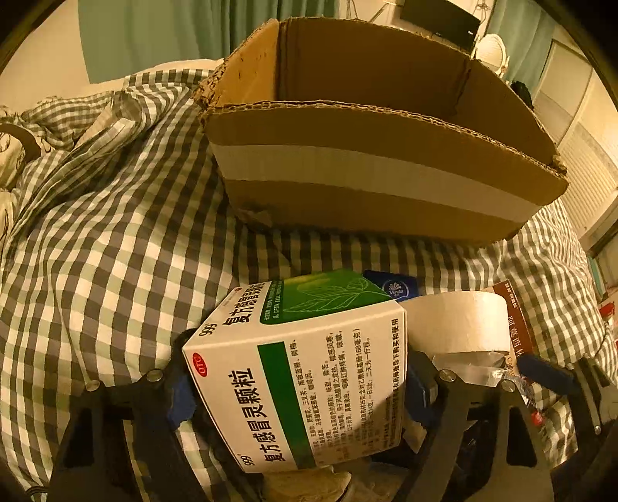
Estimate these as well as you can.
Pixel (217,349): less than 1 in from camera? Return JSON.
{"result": false}
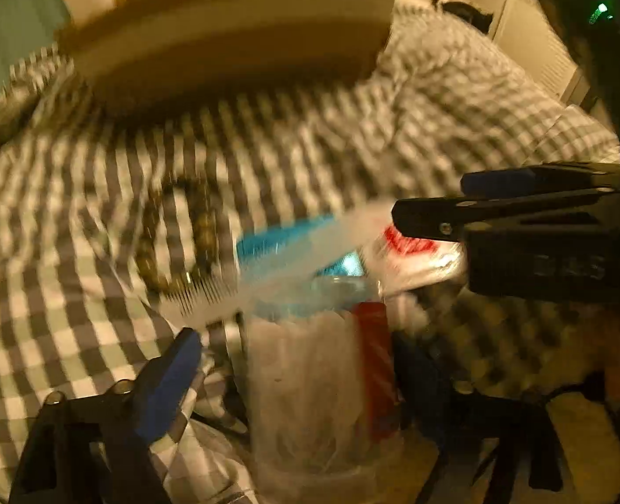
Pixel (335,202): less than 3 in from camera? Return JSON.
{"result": false}
